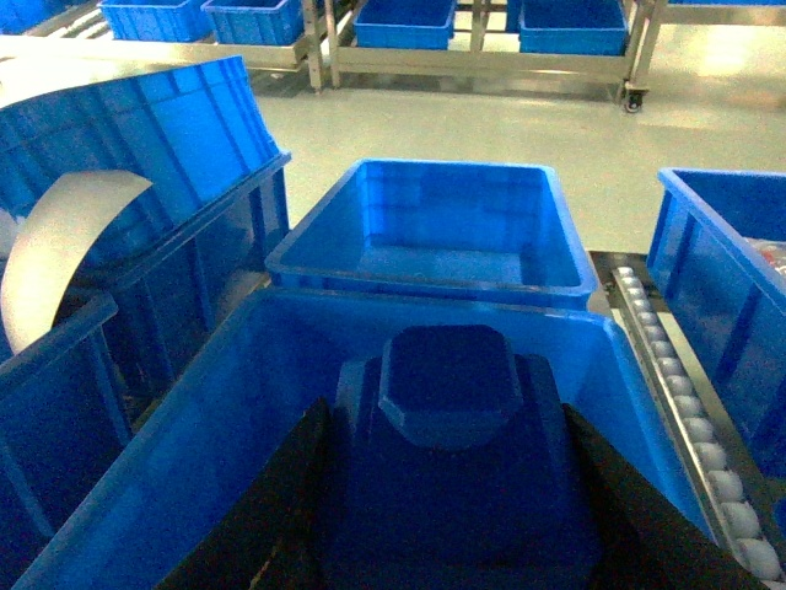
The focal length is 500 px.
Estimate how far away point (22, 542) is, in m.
0.372
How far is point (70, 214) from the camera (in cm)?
40.7
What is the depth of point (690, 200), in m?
0.631
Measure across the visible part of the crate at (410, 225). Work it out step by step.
Actual span ≈ 31.4 cm
Edges: (305, 217), (578, 239)
Span in the image = √((578 - 305)² + (239 - 217)²) = 274 px
